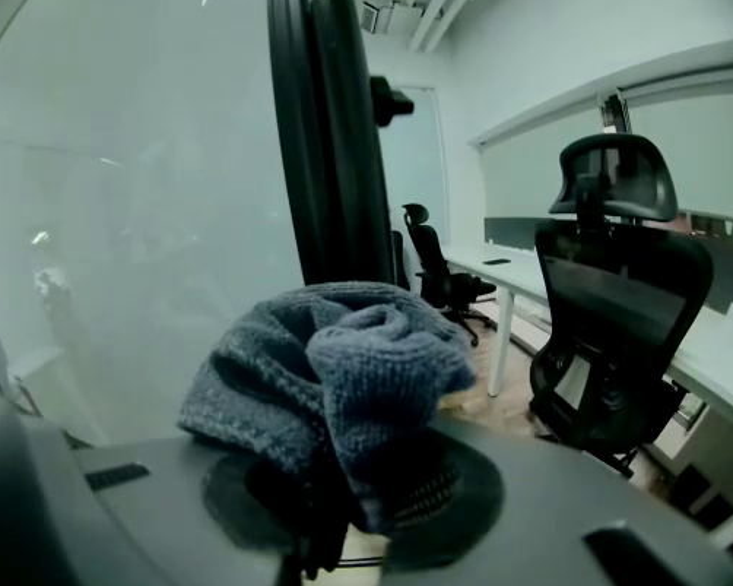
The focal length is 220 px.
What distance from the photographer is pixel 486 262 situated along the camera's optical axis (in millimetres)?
1241

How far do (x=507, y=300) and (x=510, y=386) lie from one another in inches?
22.95

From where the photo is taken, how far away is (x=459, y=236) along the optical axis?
2.006 meters

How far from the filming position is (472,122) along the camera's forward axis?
5.784 ft

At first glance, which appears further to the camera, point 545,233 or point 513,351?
point 513,351

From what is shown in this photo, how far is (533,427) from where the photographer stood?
900 mm

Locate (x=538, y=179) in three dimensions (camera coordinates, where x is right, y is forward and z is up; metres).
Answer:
(1.285, 1.316, 0.850)

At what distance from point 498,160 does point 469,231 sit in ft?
2.378

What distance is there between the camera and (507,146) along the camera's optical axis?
1529 millimetres

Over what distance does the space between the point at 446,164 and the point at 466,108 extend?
68.7 cm

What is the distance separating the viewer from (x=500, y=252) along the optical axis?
1.521 meters

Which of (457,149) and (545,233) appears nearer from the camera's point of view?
(545,233)

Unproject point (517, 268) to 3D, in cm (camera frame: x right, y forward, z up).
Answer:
(82.6, 108.0, 13.8)

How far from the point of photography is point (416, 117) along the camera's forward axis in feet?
5.624

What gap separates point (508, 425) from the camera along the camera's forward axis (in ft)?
3.184

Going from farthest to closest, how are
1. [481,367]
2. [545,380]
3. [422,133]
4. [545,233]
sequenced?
1. [422,133]
2. [481,367]
3. [545,380]
4. [545,233]

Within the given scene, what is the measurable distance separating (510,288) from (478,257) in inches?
20.52

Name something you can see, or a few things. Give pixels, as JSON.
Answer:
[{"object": "bunched blue-grey cloth", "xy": [326, 371]}]
